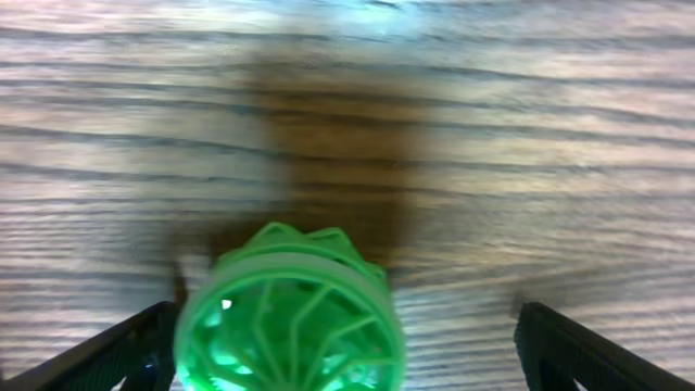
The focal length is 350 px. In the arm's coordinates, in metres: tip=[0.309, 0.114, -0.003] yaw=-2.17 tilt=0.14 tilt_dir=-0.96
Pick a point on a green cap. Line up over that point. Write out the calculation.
Green cap: pixel (288, 327)
Where the gripper would land: (343, 323)
Gap right in the picture ≈ -0.012 m
Gap up in the picture ≈ 0.012 m
Picture right, in the arm's axes = (cos(yaw), sin(yaw)) = (cos(-2.17), sin(-2.17)) = (-0.564, -0.826)
Picture up, in the arm's axes = (-sin(yaw), cos(yaw)) = (0.826, -0.564)
Move = gap right × picture right + gap up × picture up = -0.012 × (-0.564, -0.826) + 0.012 × (0.826, -0.564) = (0.017, 0.003) m
Target = tip + move = (0.309, 0.114) + (0.017, 0.003) = (0.326, 0.117) m
Distance to move = √(0.017² + 0.003²) = 0.017 m
Lined up already (within 0.02 m)? 0.017 < 0.02, so yes
